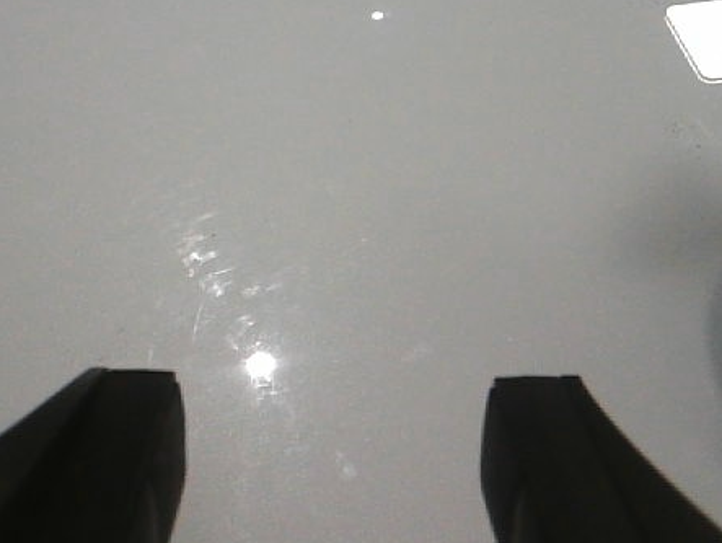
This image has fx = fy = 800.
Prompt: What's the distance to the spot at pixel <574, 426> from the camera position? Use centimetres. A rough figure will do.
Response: 10cm

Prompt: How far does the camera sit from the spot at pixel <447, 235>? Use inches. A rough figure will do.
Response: 17in

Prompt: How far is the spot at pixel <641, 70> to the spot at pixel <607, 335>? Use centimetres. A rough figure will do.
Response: 20cm

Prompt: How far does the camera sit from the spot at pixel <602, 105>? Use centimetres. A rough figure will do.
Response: 49cm

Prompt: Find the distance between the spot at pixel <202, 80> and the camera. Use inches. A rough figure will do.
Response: 20in

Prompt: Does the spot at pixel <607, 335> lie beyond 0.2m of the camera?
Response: yes

